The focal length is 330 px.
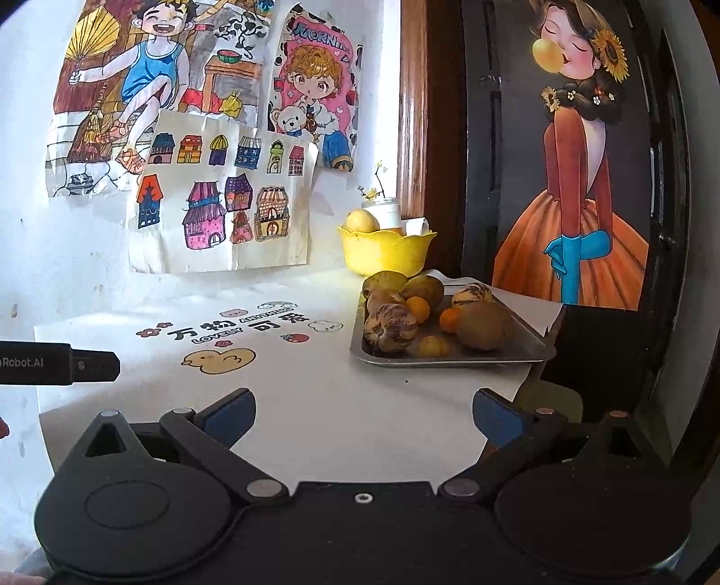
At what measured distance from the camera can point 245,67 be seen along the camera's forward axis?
46.3 centimetres

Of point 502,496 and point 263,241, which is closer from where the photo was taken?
point 502,496

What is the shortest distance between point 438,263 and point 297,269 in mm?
390

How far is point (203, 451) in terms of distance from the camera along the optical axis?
2.56 inches

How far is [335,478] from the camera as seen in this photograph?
16.5 centimetres

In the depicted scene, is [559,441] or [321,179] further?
[321,179]

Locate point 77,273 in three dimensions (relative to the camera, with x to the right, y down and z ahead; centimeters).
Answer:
(-40.9, -5.3, 34.6)

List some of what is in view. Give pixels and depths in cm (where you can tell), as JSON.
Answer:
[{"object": "yellow bowl", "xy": [386, 251], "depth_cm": 63.3}, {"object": "dark painted panel", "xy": [572, 179], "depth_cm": 83.3}, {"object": "metal tray", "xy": [517, 351]}, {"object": "yellow fruit", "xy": [362, 221], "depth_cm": 61.8}, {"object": "kiwi", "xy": [484, 326], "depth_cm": 31.6}, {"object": "striped melon", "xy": [389, 330], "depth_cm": 31.7}]

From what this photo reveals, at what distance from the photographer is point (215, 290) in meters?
0.534

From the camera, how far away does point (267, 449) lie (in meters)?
0.183

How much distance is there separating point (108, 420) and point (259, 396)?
177 mm

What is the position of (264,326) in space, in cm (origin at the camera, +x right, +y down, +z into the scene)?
(-11.9, 1.8, 39.1)

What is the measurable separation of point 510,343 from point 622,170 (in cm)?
95.6

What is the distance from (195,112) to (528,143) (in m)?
0.880

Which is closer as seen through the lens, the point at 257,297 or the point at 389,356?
the point at 389,356

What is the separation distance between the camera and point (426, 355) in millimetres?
302

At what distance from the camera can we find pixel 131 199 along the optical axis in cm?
39.0

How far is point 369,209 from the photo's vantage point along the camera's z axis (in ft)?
2.140
